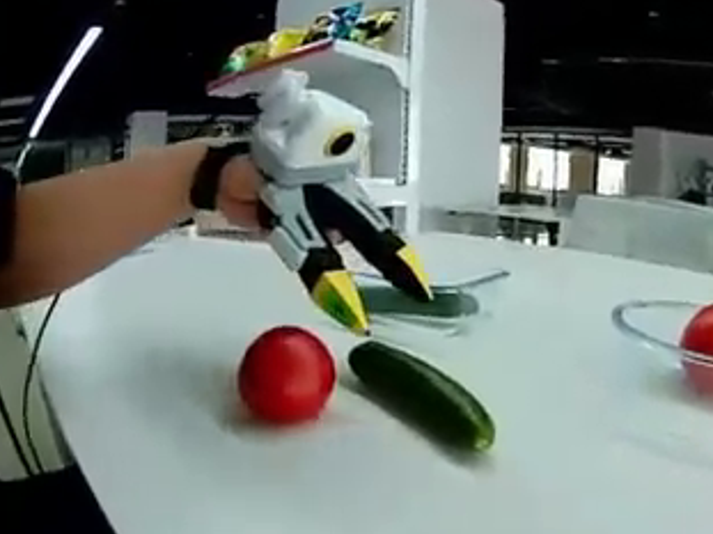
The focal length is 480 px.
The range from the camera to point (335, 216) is 0.389 metres.
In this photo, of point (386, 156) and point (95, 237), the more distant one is point (386, 156).
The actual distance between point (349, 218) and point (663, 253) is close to 1.086 metres.
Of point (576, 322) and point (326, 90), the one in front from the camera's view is point (576, 322).
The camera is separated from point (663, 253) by 1.102 metres.
